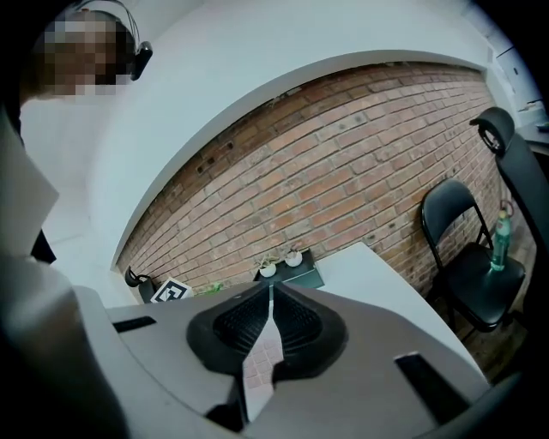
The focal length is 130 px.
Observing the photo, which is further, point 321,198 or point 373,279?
point 321,198

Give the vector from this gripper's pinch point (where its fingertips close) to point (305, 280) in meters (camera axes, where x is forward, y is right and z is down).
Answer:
(0.279, 0.105, 0.153)

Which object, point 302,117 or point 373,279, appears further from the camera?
point 302,117

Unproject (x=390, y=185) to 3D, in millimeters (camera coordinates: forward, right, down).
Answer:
(440, 494, -133)

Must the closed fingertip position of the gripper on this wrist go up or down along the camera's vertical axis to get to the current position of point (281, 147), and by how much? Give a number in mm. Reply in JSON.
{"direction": "up", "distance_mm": 339}

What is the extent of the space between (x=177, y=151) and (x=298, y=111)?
0.540 m

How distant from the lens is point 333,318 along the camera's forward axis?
0.177 feet

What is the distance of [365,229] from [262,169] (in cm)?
51.6

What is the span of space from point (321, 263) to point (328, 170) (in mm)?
386

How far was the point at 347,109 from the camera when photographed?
0.417 metres

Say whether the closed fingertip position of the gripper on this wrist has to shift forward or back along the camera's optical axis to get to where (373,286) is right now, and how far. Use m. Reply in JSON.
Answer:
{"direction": "forward", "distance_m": 0.162}

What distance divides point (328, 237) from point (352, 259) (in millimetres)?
139

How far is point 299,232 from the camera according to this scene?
0.549m

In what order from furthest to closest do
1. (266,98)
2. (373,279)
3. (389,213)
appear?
(389,213) → (266,98) → (373,279)

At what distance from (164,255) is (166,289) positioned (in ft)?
2.753

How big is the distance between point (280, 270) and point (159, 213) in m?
0.868

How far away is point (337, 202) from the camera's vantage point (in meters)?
0.501

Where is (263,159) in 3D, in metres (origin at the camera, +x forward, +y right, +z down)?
(0.524, -0.049, -0.245)

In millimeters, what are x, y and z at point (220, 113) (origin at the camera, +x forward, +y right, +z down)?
(384, -204, -381)

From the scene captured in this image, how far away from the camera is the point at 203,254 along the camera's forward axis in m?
0.675

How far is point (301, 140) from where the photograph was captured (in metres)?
0.482

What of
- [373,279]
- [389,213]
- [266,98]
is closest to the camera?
[373,279]

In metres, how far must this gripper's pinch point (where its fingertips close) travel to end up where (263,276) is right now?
0.433

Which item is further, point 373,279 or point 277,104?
point 277,104

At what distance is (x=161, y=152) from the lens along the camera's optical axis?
450 millimetres

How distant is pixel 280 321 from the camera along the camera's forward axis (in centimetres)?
9.0

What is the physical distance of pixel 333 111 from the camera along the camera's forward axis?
43.2 cm
